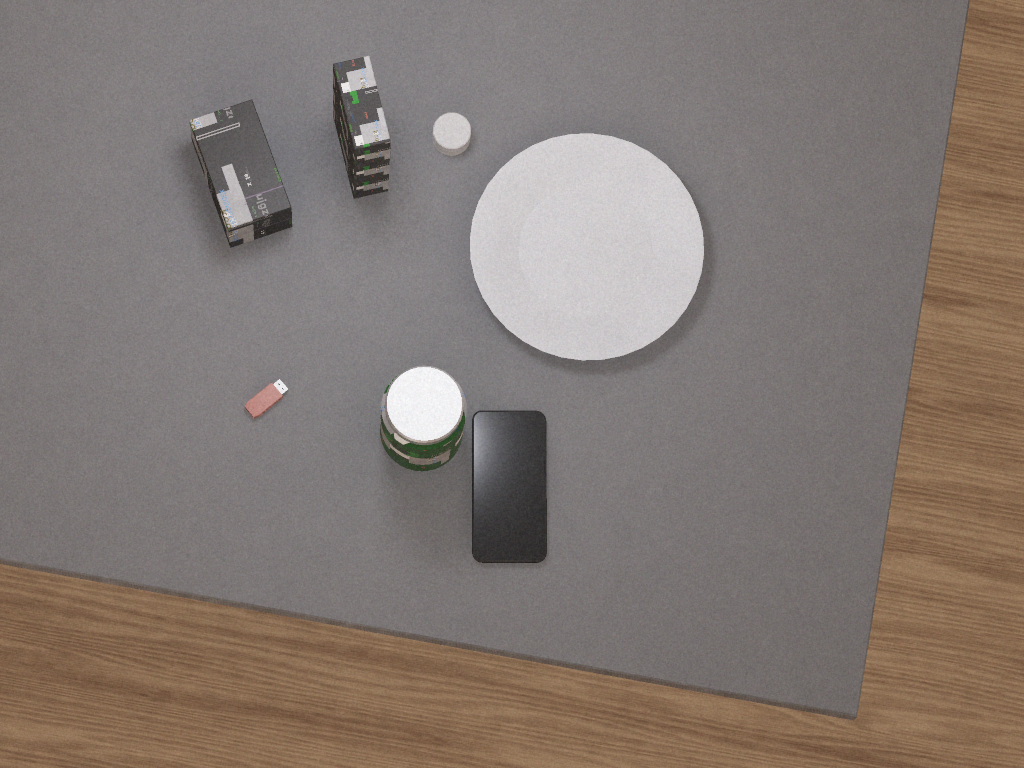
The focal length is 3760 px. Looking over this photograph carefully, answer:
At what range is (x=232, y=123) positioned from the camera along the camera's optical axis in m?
3.88

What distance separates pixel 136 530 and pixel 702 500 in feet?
1.92

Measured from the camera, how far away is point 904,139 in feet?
13.09

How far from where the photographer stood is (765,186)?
13.024ft

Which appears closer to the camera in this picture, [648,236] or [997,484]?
[648,236]

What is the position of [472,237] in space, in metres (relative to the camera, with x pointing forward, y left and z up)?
(3.919, 0.041, 0.153)

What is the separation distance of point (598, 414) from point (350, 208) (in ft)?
1.11

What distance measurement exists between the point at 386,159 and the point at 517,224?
18.5cm

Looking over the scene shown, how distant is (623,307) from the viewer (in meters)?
3.93

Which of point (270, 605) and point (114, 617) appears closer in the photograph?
point (270, 605)

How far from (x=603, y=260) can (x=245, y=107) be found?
1.335 ft

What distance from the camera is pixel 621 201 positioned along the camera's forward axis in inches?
155.69

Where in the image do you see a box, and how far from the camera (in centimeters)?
[241,173], 386.6 centimeters

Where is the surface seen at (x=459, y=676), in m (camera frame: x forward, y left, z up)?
(4.500, 0.063, -0.350)

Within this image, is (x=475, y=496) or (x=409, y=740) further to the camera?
(x=409, y=740)

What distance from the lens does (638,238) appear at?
3.95m

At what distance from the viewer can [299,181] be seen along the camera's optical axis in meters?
3.95

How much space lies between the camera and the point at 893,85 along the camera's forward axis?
4.00 meters
